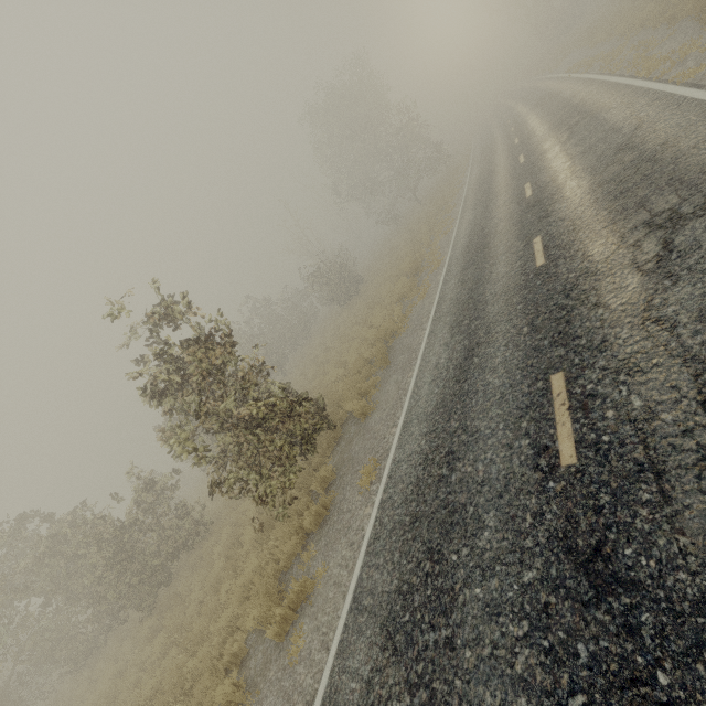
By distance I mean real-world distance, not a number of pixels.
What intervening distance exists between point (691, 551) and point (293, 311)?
32.9 metres

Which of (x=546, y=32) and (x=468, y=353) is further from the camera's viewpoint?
(x=546, y=32)

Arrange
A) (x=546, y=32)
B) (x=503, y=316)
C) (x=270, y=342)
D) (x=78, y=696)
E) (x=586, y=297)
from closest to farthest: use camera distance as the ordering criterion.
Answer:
(x=586, y=297) < (x=503, y=316) < (x=78, y=696) < (x=270, y=342) < (x=546, y=32)

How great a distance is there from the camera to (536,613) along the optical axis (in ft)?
10.3

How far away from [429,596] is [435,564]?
0.36 meters

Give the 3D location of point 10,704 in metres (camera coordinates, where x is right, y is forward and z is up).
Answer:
(-13.17, 13.57, -13.51)

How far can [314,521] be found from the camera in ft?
26.5

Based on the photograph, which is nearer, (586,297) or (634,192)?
(586,297)

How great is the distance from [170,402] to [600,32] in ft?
101

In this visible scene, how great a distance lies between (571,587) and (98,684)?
51.8 ft

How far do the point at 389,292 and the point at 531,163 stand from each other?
7.52 metres

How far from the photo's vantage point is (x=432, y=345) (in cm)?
936

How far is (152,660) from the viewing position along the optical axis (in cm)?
1056

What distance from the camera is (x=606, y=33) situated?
20.5 meters

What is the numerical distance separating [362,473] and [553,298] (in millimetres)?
5309

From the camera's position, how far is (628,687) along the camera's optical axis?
2416mm

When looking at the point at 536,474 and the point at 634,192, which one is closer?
the point at 536,474

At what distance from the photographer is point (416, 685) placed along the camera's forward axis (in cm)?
360

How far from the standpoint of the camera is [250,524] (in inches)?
444

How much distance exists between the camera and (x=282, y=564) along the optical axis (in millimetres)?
7797

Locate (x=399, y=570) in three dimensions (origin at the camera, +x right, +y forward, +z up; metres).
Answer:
(0.65, 4.87, -3.01)

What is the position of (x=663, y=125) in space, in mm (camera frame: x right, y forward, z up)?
(6622, 7527, 4857)

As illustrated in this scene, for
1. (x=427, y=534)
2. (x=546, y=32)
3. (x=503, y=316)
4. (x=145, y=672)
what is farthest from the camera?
(x=546, y=32)
